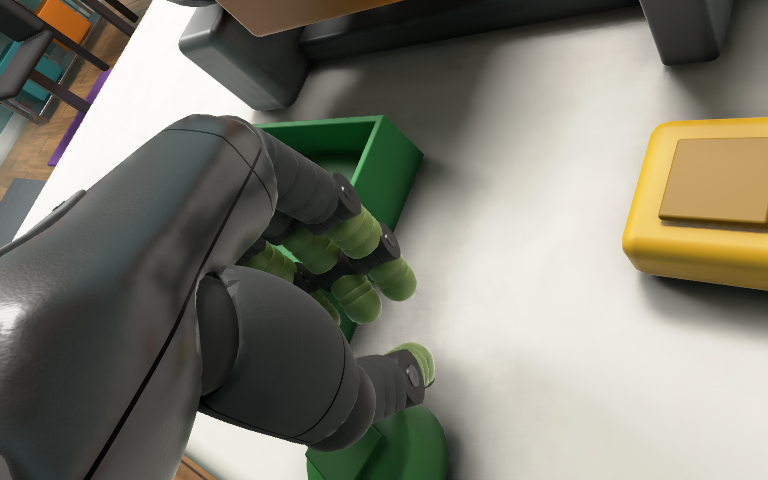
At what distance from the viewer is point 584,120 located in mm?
225

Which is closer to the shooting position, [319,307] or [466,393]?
[319,307]

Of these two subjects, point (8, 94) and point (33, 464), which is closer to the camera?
point (33, 464)

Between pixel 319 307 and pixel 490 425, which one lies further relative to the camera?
pixel 490 425

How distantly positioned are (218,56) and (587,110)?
0.23 meters

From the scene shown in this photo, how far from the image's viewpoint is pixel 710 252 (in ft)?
0.51

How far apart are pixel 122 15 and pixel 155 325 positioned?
460.1cm

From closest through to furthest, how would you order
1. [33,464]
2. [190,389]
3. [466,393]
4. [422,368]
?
[33,464] → [190,389] → [422,368] → [466,393]

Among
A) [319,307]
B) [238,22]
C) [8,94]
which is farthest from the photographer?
[8,94]

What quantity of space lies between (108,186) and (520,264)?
154 millimetres

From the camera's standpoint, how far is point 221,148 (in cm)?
12.0

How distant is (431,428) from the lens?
196mm

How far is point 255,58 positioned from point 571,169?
217mm

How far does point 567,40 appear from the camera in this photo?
25.0cm

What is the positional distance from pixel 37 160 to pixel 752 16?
423.4 centimetres

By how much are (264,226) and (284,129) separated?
7.27 inches

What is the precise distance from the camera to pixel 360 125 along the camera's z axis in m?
0.26

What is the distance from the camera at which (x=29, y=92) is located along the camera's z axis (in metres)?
3.82

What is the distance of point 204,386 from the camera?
0.10m

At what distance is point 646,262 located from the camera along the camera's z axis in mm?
170

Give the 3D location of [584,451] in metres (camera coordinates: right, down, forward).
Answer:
(0.062, 0.066, 0.171)

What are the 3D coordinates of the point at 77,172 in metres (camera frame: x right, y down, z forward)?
(-0.322, -0.071, 0.579)

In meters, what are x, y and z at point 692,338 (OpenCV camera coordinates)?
(0.094, 0.030, 0.167)
